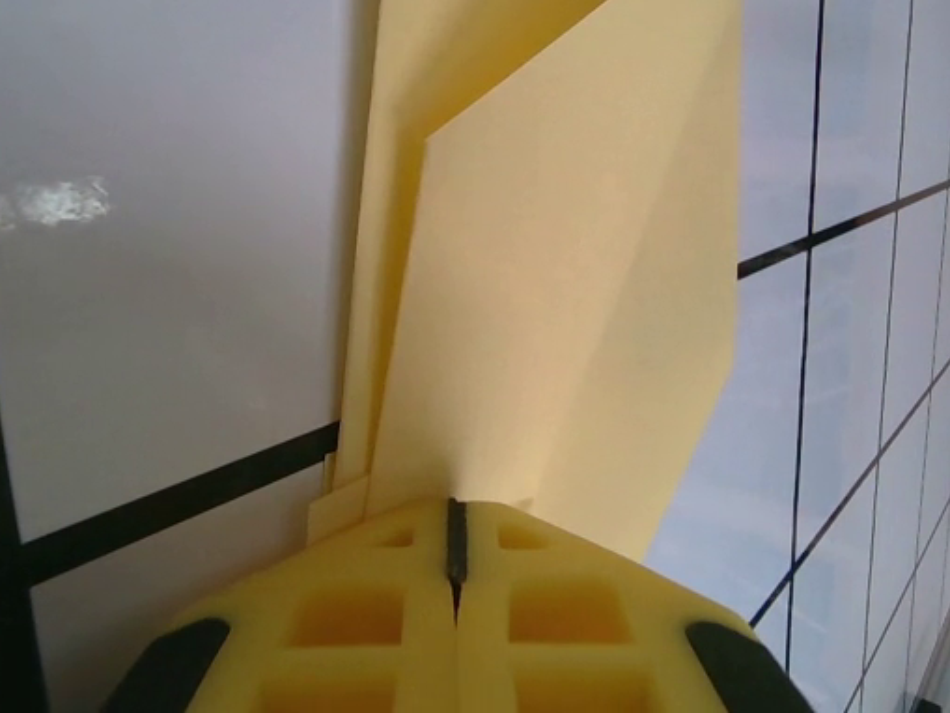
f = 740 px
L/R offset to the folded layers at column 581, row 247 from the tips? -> That's 18 mm right.
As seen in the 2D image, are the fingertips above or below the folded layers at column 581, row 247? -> The fingertips appear below the folded layers at column 581, row 247 in the 2D image.
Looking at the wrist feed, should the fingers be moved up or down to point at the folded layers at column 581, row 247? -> It has to go up to point at the folded layers at column 581, row 247.
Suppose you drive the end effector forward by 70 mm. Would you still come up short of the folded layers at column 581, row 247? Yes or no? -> no
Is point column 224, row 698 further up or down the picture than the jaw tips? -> Point column 224, row 698 is further down in the picture.
